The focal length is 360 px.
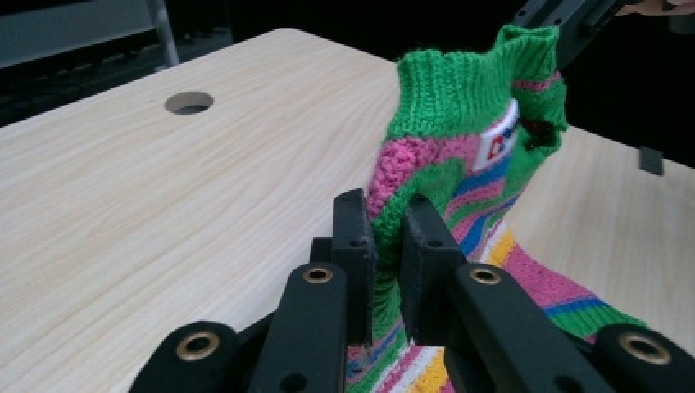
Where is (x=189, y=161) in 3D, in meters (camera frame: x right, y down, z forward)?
(-0.139, -0.031, 0.312)

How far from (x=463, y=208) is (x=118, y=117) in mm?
355

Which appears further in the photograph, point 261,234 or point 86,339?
point 261,234

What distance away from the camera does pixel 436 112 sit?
3.63 inches

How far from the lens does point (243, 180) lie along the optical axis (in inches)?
11.79

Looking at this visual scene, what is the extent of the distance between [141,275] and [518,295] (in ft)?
0.773

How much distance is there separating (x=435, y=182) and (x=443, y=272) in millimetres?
38

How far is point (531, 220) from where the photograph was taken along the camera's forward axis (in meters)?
0.292

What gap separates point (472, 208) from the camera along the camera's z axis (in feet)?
0.507

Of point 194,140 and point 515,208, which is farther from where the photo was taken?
point 194,140

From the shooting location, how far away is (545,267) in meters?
0.253

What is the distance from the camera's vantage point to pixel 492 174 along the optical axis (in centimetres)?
13.9

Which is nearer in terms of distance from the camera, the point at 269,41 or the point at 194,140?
the point at 194,140

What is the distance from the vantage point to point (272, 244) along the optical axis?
0.836 ft

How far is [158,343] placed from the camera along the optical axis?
0.200 m

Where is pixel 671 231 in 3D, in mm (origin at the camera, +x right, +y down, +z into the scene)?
(270, 29, 295)

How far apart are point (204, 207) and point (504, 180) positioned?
217 millimetres
